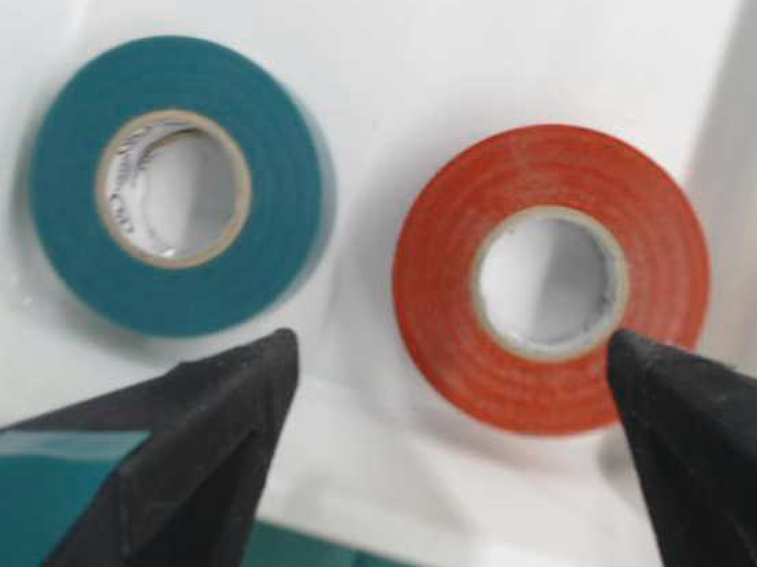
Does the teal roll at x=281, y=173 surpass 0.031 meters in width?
Yes
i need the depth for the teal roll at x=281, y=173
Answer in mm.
~205 millimeters
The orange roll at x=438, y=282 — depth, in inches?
~7.9 inches
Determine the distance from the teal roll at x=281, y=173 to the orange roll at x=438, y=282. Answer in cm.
~4.5 centimeters
